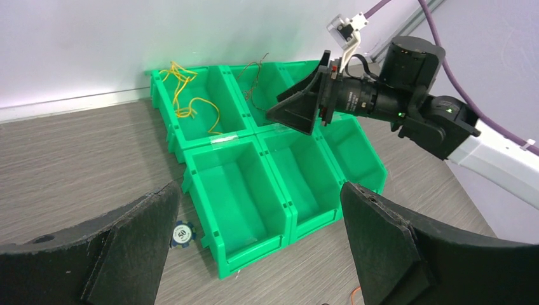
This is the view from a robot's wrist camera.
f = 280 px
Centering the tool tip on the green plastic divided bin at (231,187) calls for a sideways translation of 0.06 m left.
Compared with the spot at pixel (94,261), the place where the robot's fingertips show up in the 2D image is higher.
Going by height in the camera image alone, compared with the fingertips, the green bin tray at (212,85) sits higher.
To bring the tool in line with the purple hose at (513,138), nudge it right.
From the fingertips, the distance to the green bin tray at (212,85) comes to 0.41 m.
